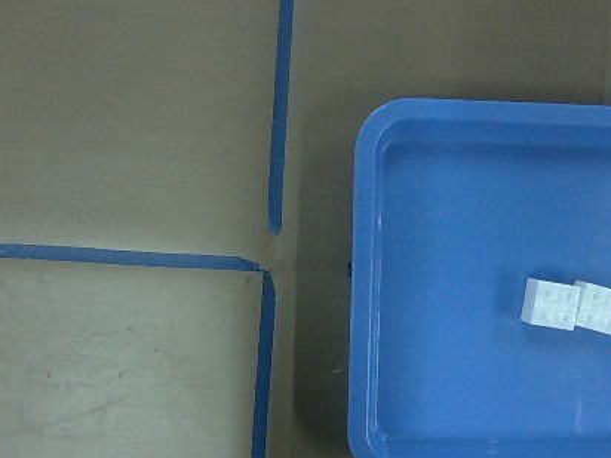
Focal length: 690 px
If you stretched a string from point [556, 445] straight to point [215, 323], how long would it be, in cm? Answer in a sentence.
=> The distance of point [556, 445] from point [215, 323] is about 26.7cm.
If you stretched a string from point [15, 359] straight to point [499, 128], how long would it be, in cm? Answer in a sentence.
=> The distance of point [15, 359] from point [499, 128] is about 37.6cm.
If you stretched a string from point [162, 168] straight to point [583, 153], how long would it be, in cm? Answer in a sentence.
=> The distance of point [162, 168] from point [583, 153] is about 30.7cm.
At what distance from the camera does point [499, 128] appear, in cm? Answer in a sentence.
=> From where the picture was taken, point [499, 128] is about 48.3cm away.
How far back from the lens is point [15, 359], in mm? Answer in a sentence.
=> The depth of point [15, 359] is 481mm.
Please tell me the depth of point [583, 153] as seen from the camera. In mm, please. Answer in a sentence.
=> Point [583, 153] has a depth from the camera of 509mm.
